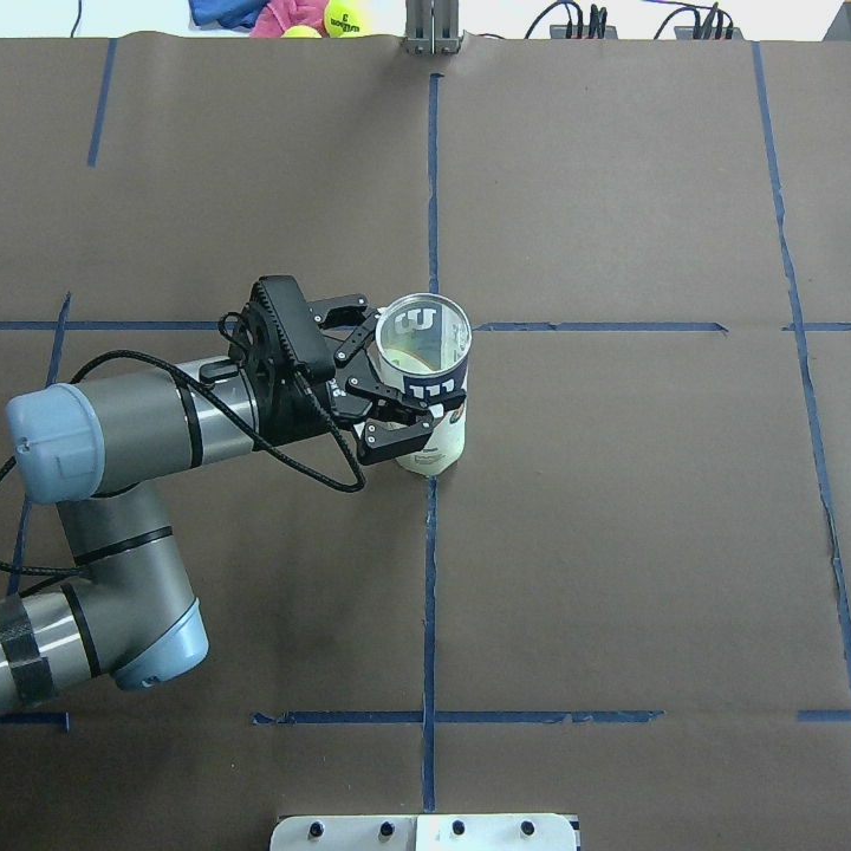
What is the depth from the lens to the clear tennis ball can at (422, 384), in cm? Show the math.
Real size ≈ 7.0 cm
Edges: (379, 384), (465, 384)
Apparent size = 465 − 379 = 86 px
Focal length ≈ 830 px
Depth = focal length × real size / apparent size = 830 × 7.0 / 86 = 67.6 cm
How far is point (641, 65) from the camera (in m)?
1.028
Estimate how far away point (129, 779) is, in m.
0.735
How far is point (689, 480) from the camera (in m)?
0.839
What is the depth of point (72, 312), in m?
0.898
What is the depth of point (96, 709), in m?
0.758
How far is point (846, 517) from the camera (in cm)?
82.6
